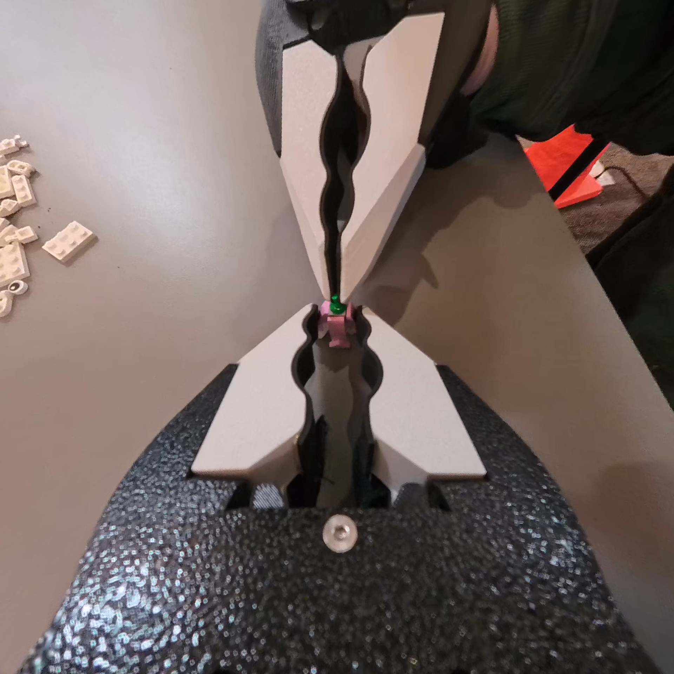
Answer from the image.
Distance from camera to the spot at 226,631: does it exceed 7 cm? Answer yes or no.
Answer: no
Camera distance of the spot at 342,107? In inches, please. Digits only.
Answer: 4.6
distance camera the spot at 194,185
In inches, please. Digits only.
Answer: 7.5
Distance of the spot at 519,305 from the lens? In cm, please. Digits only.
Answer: 16.6
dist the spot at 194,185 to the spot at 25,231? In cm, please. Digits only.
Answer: 10.2
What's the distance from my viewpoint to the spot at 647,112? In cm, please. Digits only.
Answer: 18.5
